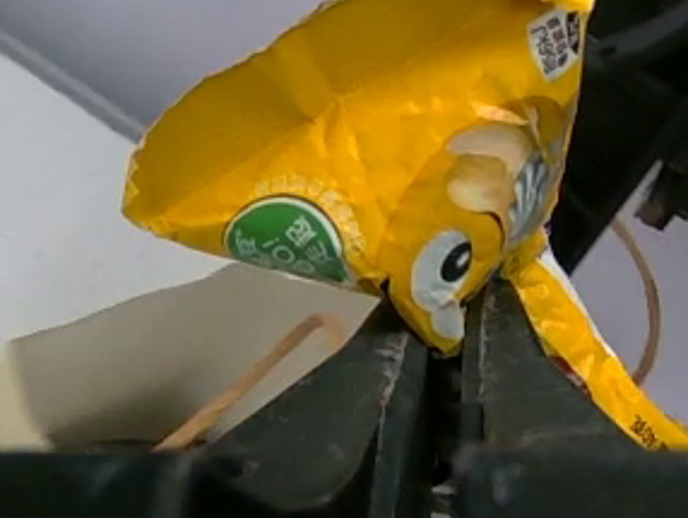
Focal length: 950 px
Determine whether pixel column 677, row 121 is positioned farther from the camera than pixel column 155, row 191. Answer yes or no.
Yes.

How far does the camera sit from pixel column 306, row 201?
0.123 metres from the camera.

How far away from the viewer does pixel column 99, row 51 sit?
Close to 0.772 metres.

